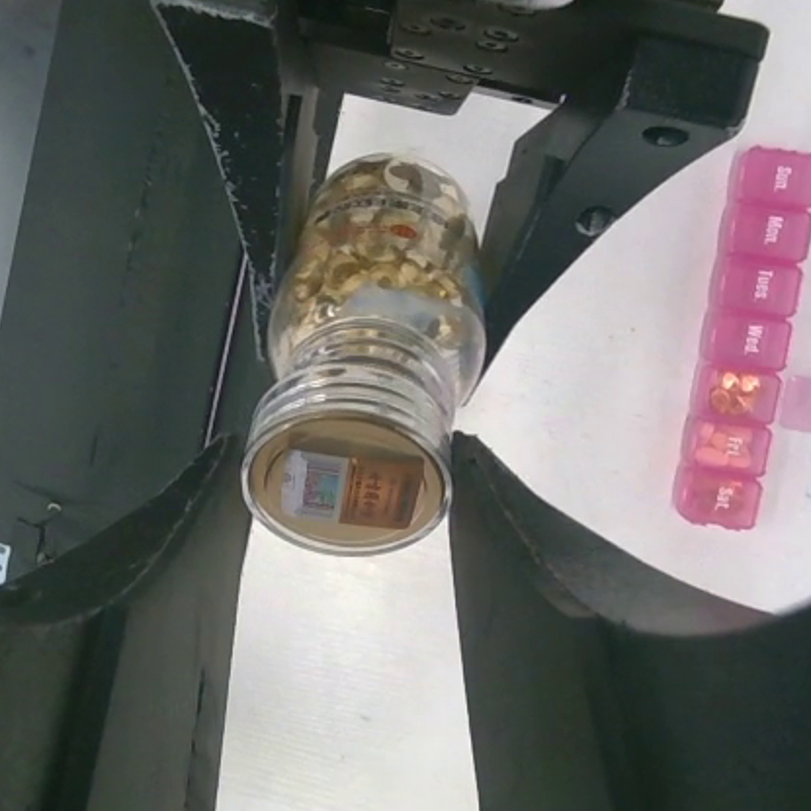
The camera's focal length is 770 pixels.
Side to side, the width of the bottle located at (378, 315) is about 5.0 cm.
